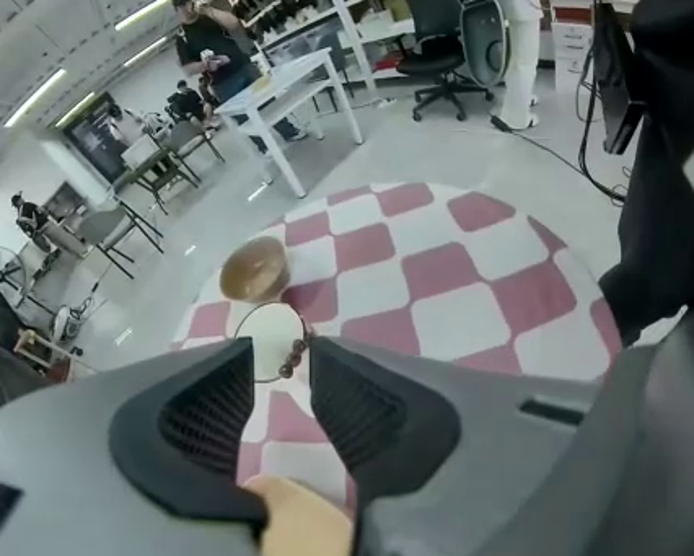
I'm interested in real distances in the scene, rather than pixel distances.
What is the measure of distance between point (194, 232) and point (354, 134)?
1.685m

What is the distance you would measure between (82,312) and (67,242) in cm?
210.8

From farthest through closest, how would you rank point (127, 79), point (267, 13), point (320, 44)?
point (127, 79) > point (267, 13) > point (320, 44)

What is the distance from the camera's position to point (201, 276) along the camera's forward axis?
1.607 meters

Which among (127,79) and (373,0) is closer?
(373,0)

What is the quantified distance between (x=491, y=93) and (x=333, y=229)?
7.197ft

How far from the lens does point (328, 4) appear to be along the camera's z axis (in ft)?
5.433

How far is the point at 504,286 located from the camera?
0.896 feet

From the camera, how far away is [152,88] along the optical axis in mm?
3314

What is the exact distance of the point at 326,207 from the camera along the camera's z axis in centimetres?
42.4

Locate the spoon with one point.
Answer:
(290, 362)

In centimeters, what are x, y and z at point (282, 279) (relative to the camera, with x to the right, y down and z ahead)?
(-9.1, 0.4, 34.6)

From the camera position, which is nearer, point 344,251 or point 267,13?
point 344,251

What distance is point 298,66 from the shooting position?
118.7cm

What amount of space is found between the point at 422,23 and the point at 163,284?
3.066 meters

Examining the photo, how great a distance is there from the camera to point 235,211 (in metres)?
1.922

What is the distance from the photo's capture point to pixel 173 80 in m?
3.543

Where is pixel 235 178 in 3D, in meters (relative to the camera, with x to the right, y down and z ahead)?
(-1.160, -1.039, 2.261)
